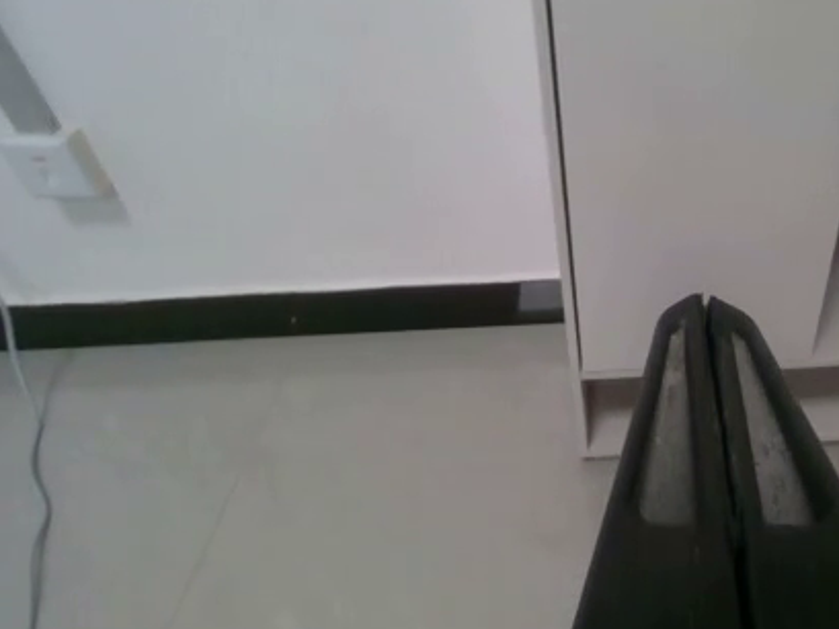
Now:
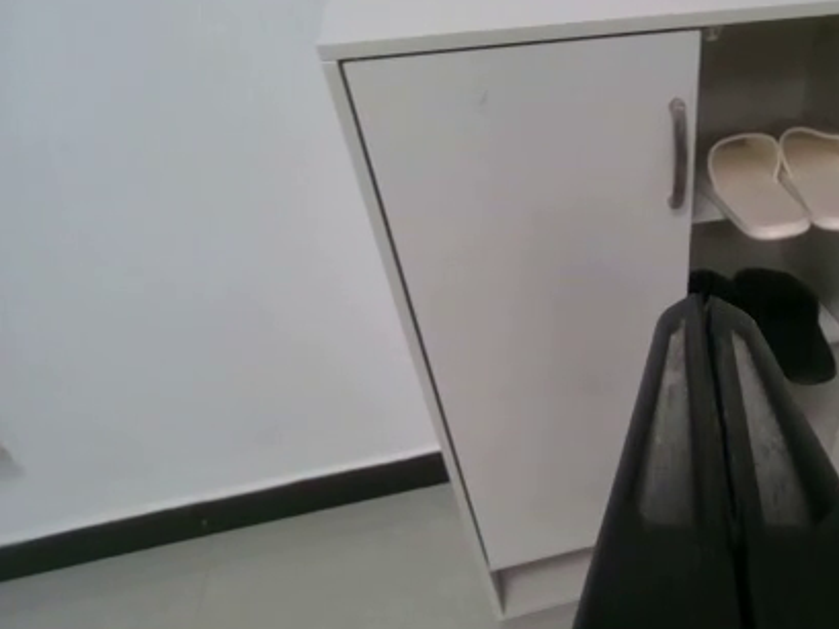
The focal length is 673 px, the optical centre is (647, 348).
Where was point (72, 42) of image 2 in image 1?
out of view
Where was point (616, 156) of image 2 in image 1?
out of view
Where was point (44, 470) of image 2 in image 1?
[144, 222]
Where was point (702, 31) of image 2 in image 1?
out of view
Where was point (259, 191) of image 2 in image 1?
out of view
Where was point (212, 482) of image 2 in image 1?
[303, 273]
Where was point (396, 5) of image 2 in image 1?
out of view
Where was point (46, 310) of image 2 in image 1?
[157, 10]
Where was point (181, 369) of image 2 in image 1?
[285, 117]
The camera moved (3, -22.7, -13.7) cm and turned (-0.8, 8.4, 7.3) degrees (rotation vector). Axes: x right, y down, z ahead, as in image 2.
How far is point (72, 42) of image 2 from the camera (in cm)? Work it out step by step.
In image 1: out of view, so can't triangulate
Depth ~ 56.1 cm
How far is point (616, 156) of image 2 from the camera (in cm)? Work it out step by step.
In image 1: out of view, so can't triangulate
Depth ~ 47.7 cm
